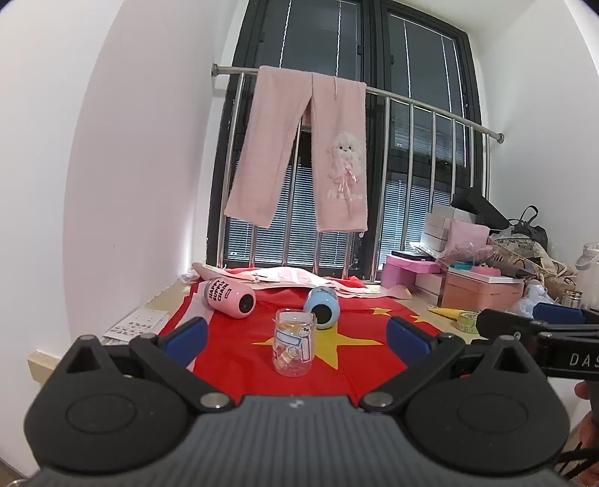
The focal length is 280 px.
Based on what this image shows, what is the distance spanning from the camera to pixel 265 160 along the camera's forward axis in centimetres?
99.2

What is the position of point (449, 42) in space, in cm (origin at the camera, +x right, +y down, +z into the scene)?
(100.7, -139.4, 127.8)

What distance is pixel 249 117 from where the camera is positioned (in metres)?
1.073

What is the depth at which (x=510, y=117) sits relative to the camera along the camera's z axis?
1.120m

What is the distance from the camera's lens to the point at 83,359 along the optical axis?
0.070 meters

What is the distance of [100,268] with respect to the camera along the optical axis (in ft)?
1.304

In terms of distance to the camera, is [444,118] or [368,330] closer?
[368,330]

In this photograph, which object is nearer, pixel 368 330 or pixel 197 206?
pixel 368 330

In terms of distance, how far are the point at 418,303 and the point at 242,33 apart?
1479 mm

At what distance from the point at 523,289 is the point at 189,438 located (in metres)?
1.022

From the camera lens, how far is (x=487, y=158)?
126.9cm

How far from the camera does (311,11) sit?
3.765ft

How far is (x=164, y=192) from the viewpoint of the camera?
71.6 centimetres

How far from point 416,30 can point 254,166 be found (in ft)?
4.710

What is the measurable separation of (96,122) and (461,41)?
6.925 ft

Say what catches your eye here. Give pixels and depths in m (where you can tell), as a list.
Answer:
- red flag cloth (232, 356): 0.433 m
- blue cup (322, 307): 0.597 m
- pink cup (229, 298): 0.601 m
- clear glass cup (293, 342)

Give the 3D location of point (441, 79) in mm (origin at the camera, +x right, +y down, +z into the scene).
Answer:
(859, -1028, 1290)

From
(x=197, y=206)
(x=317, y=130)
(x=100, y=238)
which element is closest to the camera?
(x=100, y=238)
